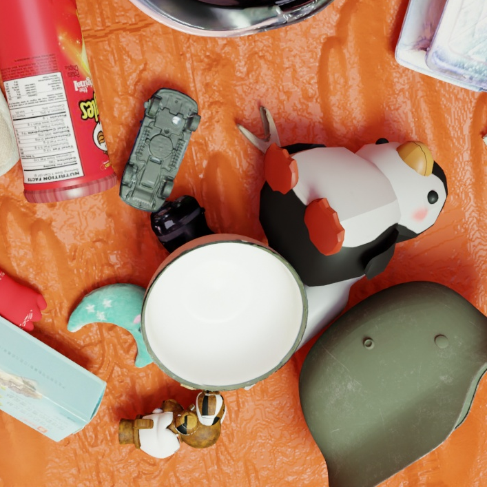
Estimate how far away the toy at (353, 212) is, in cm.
62.4
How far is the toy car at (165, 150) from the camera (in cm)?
61.6
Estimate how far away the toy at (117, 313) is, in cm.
66.4
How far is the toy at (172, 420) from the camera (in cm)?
67.9
